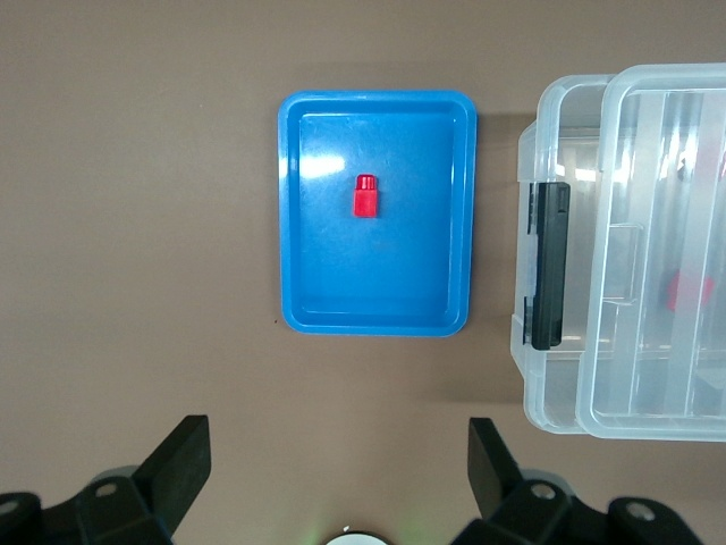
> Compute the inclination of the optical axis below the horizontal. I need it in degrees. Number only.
80
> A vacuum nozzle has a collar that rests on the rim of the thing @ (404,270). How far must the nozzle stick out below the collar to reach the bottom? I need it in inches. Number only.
1
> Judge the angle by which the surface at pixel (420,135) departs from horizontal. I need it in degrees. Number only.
0
